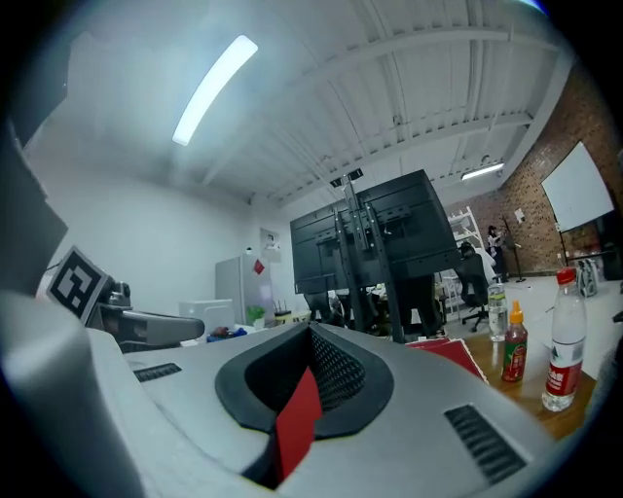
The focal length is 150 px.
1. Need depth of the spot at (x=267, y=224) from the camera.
111.4 in
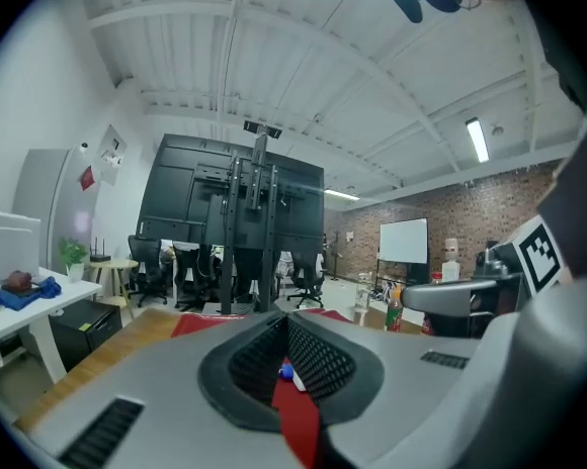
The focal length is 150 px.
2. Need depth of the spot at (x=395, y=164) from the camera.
124.6 in
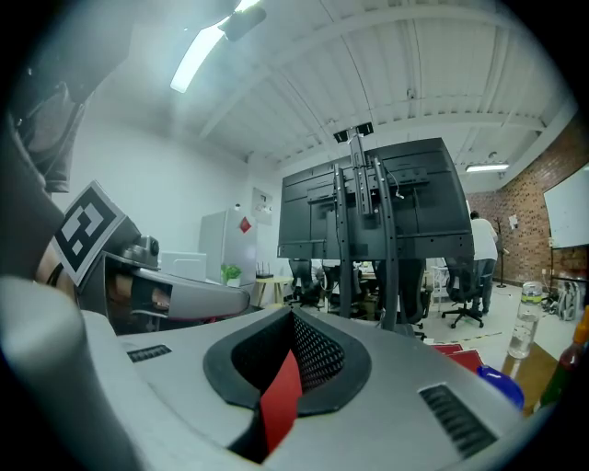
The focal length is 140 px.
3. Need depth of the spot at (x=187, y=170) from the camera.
64.8 in
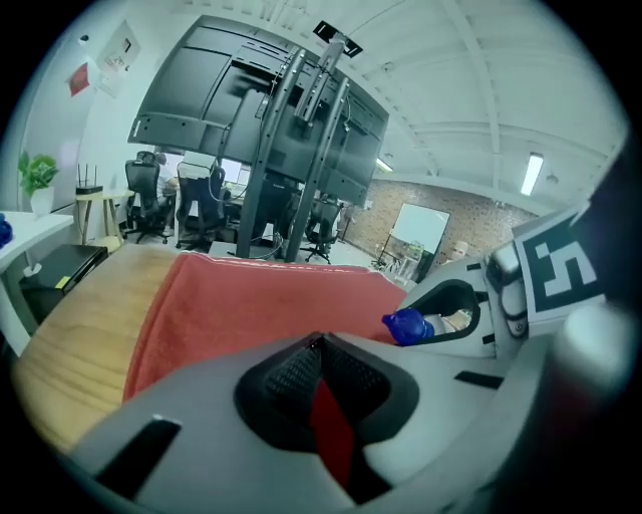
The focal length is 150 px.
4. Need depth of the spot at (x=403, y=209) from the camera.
145.8 in
